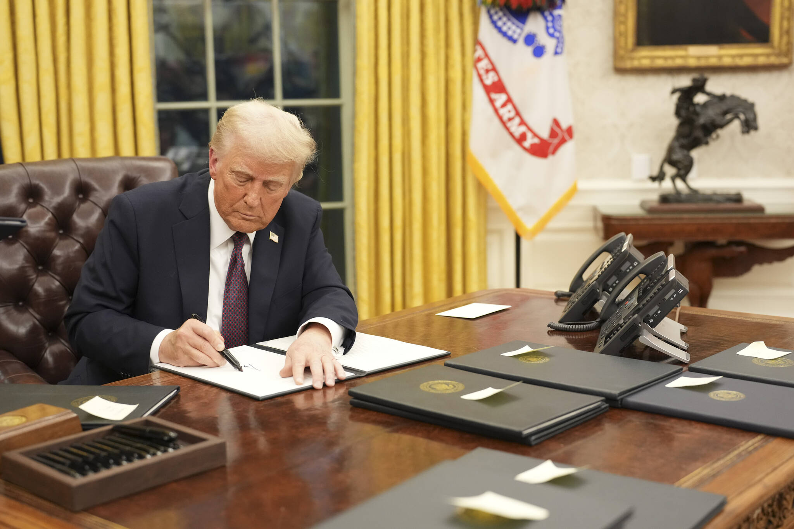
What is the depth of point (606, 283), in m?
2.078
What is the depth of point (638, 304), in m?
1.727
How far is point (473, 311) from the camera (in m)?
2.324
